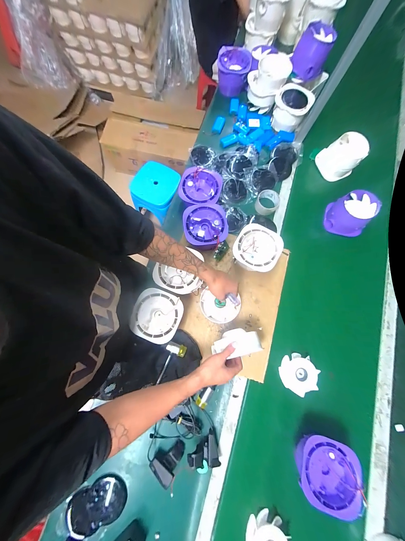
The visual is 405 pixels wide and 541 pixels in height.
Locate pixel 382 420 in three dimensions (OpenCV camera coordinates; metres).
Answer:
(0.548, 0.457, 0.563)

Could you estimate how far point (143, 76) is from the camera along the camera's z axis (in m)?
1.591

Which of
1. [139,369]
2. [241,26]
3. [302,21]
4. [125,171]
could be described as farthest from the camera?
[125,171]

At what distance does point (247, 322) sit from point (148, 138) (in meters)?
1.450

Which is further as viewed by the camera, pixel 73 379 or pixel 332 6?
pixel 332 6

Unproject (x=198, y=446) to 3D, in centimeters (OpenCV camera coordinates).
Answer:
(-1.1, 51.6, 54.3)

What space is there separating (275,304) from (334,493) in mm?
468

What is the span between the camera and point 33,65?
162.5 cm

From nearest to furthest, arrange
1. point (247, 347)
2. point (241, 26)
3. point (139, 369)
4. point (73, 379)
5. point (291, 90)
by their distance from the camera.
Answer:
point (73, 379)
point (247, 347)
point (139, 369)
point (291, 90)
point (241, 26)

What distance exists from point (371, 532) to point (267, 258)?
0.775 meters

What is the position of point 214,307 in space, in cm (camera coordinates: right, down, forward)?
(4.1, 12.0, 60.6)

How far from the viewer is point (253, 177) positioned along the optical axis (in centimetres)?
74.8

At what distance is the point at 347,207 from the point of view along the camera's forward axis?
66.9 cm

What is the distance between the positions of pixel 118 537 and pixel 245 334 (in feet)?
2.087

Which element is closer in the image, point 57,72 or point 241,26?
point 241,26

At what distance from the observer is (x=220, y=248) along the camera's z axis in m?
0.603

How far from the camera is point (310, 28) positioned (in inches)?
29.84

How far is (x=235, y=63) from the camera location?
83.6 cm

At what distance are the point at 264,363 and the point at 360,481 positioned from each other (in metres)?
0.319

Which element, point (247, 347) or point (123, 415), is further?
point (247, 347)

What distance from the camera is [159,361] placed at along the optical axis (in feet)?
1.838

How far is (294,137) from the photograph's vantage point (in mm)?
808

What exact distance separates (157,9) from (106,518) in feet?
10.017
